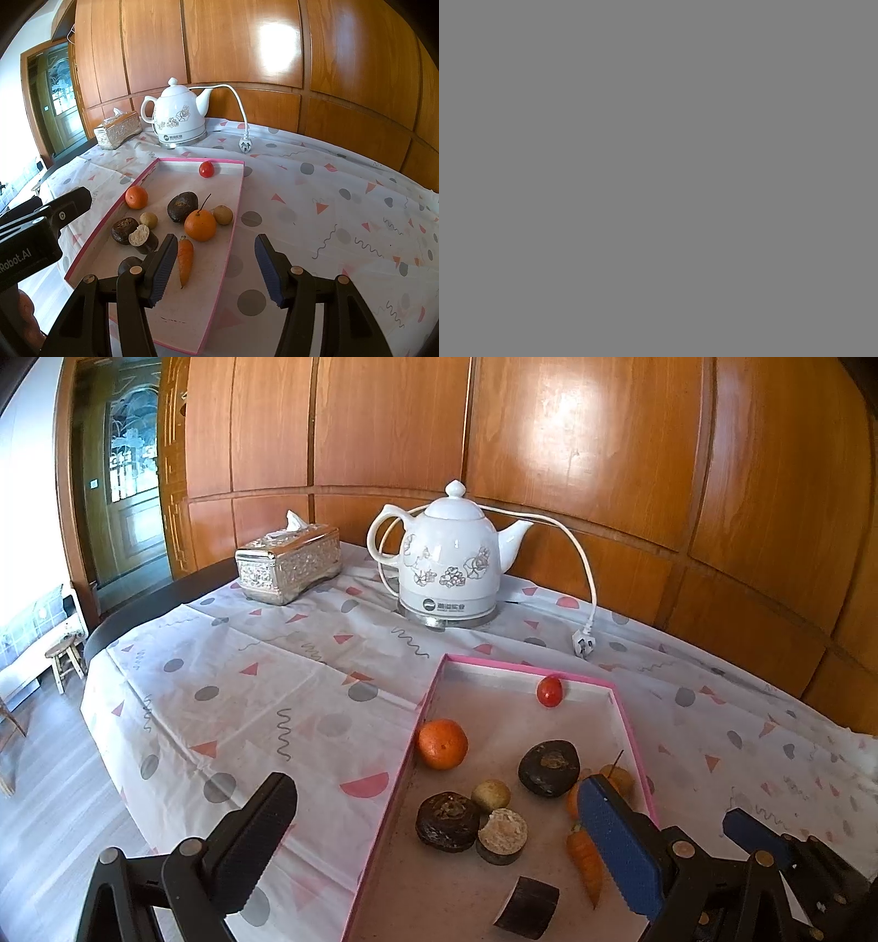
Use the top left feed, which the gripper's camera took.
Query: Let me know the depth of the surface at x=224, y=193.
A. 21 inches B. 11 inches
Result: B. 11 inches
Query: Let me know the depth of the surface at x=268, y=299.
A. 32 inches B. 18 inches C. 10 inches D. 6 inches
Result: D. 6 inches
Query: Let me know the depth of the cherry tomato at x=206, y=169.
A. 8 inches B. 12 inches
Result: B. 12 inches
